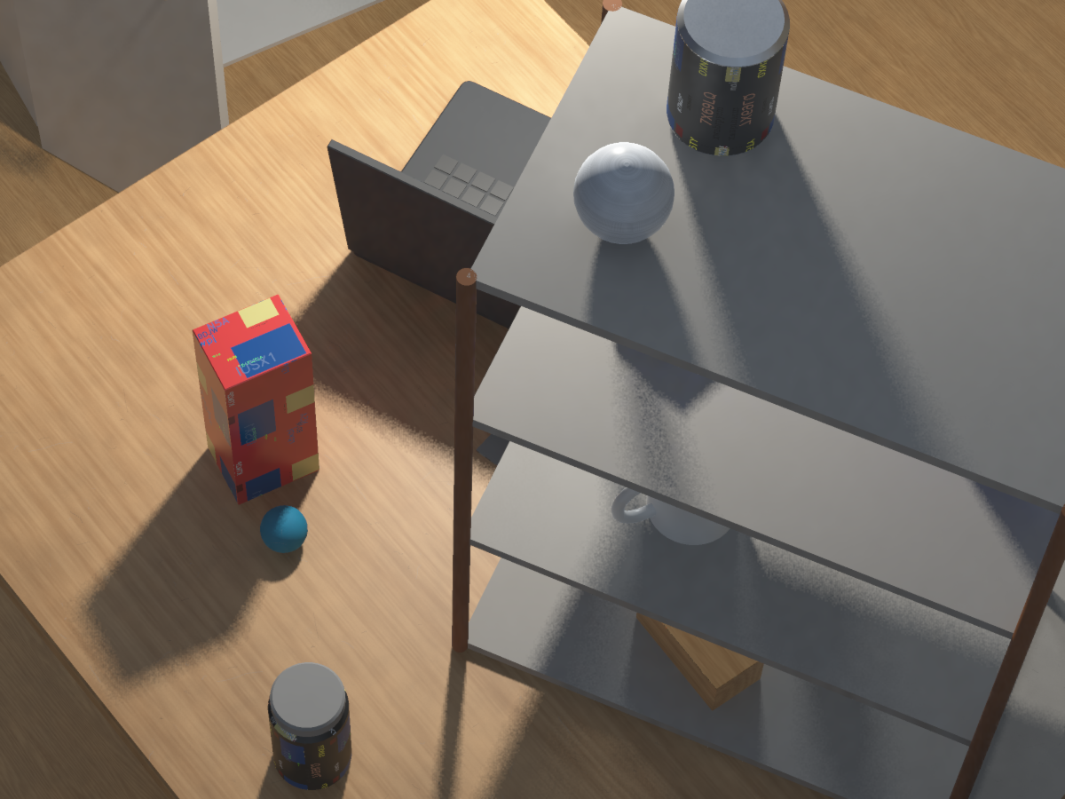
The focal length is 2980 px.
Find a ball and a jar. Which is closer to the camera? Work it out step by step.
Ball: pixel (624, 193), depth ≈ 193.2 cm
Jar: pixel (310, 726), depth ≈ 229.3 cm
Depths: 193.2 < 229.3
Closer to the camera: ball
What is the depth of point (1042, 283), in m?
1.980
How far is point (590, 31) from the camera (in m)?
3.664
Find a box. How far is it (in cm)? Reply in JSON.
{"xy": [257, 399], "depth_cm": 239.0}
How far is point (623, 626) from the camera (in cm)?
246.2
